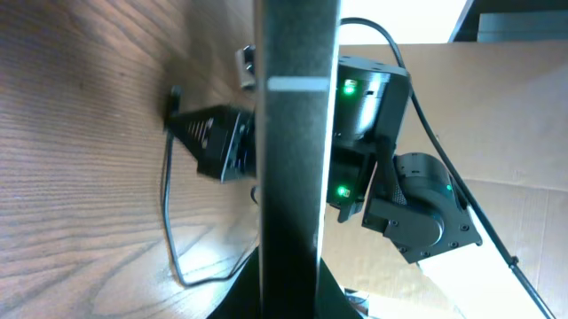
Question: Which one is deeper in the image, the spot at (155,27) or the spot at (78,271)?
Answer: spot at (155,27)

Question: Tell me how far into the scene the spot at (366,230) sits, measured from the camera. Give it in centimetres.
Answer: 95.5

Question: Find the real distance, not the image one, between the spot at (78,271) and the spot at (99,296). Give it in centimetres.
Answer: 3.8

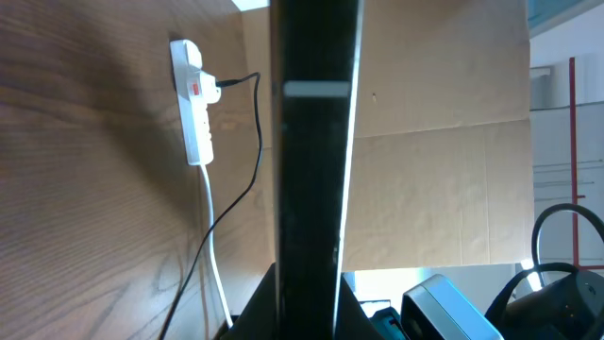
Question: Which one is deeper in the image, the spot at (126,184) or the spot at (590,245)?
Answer: spot at (590,245)

Question: Tell me how far into the scene the spot at (458,132) sits, measured from the camera. Give it in centimetres.
Answer: 87.4

Question: Find the real distance, not the image one, between the spot at (458,132) and the spot at (588,161). Give it in centimetres.
Answer: 306.3

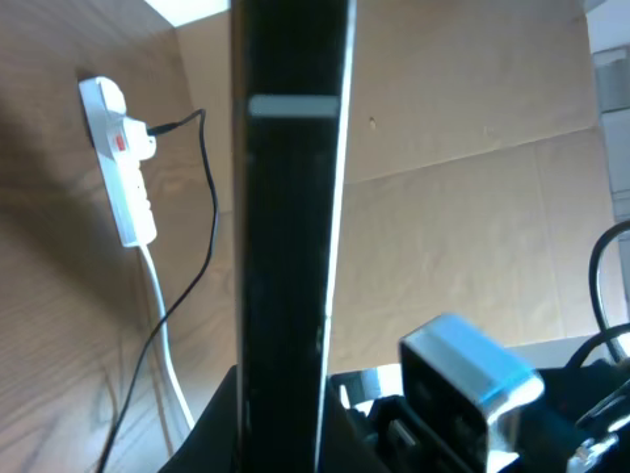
Question: Which one is deeper in the image, the spot at (71,314) or the spot at (561,195)?
Answer: spot at (561,195)

Question: Tell me how far into the scene the spot at (385,124) sits, measured from the camera. Give it in centimetres.
Answer: 90.0

Question: Find the real distance, not the image one, between the spot at (561,195) and the spot at (385,124). Give it in centimetres.
Answer: 37.6

